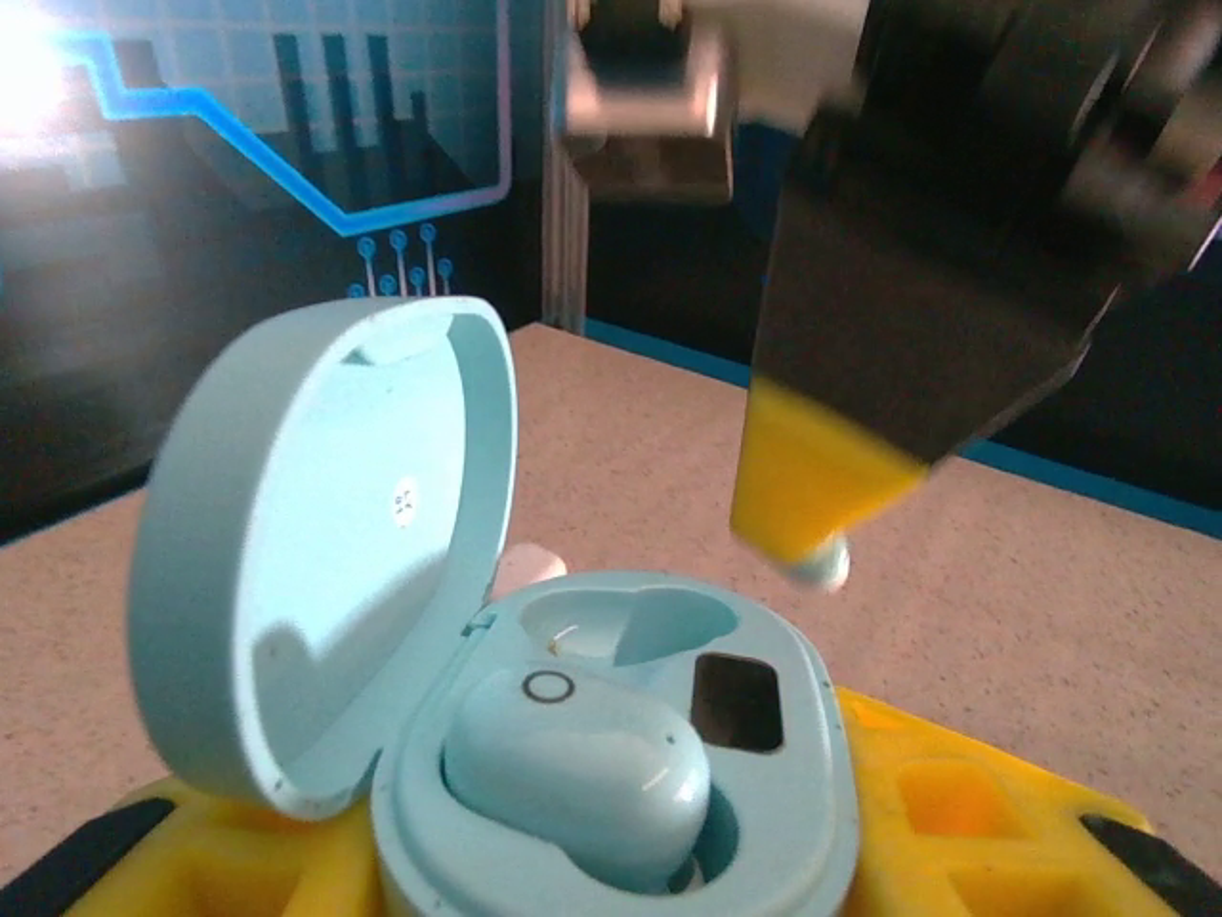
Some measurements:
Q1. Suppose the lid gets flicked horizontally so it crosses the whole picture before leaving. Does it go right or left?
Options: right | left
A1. right

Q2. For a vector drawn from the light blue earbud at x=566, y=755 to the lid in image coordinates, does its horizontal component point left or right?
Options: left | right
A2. left

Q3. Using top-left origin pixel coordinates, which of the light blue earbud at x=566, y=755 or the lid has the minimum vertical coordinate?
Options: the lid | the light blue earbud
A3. the lid

